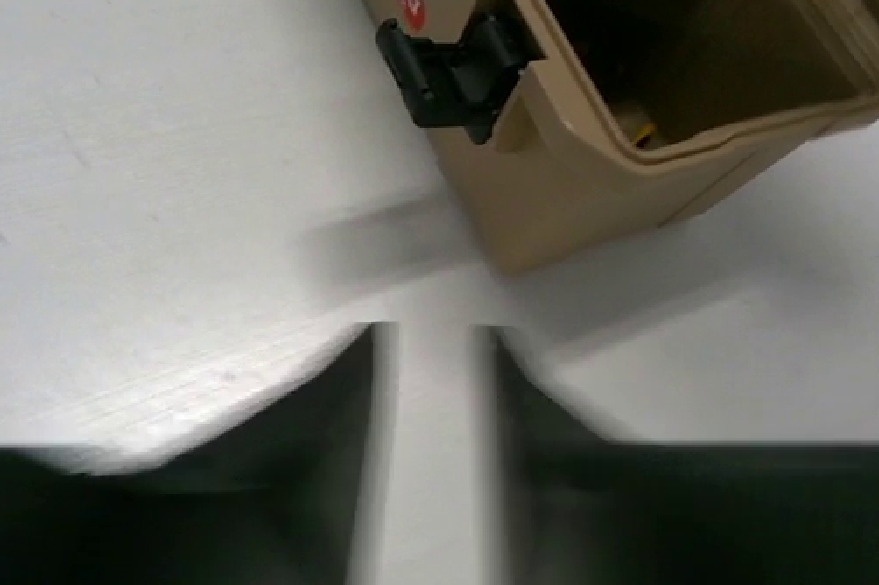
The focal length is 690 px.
Distance, please: fingertips to the black latch. Measure in cm.
Answer:
The gap is 23.1 centimetres.
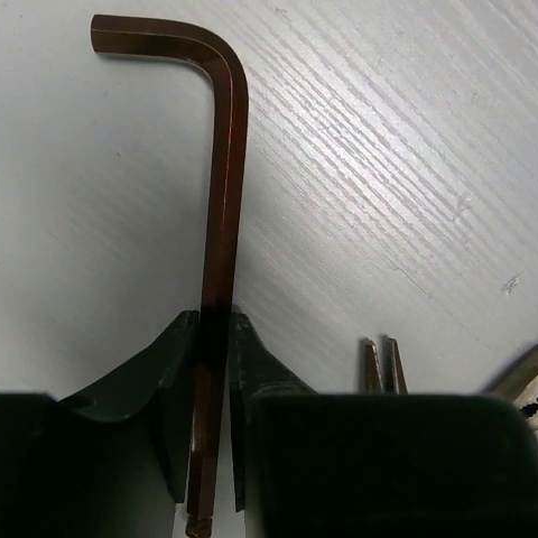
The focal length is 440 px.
Distance, please: fingertips to the brown L-shaped hex key. Measure in cm.
Answer:
The gap is 8.7 centimetres.
